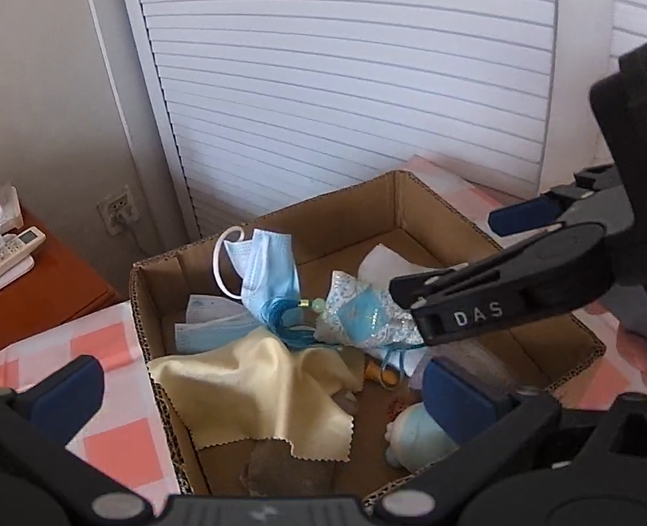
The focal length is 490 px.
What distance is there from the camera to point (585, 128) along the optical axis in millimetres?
395

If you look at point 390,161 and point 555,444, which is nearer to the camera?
point 555,444

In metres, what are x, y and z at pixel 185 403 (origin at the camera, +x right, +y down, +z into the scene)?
(-0.086, 0.090, 0.297)

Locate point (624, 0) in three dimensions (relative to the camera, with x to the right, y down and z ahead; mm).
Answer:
(254, -207, 305)

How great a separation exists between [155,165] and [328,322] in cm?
80.2

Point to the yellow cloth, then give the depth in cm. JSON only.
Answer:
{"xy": [269, 395], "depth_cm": 28.5}

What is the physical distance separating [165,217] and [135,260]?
12.2 centimetres

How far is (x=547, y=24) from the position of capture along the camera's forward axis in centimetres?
39.5

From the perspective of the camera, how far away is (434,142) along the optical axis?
1.867 ft

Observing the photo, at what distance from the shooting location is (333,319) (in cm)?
32.5

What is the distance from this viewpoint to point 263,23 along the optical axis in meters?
0.62

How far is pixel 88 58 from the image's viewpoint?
2.612 feet

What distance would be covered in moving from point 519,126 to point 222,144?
0.54m

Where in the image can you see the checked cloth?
(116,395)

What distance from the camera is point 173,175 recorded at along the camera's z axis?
1024 millimetres

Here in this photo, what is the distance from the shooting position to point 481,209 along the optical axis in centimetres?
50.6

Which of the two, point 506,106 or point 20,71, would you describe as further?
point 20,71

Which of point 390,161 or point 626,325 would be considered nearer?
point 626,325

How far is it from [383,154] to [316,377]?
0.40 m
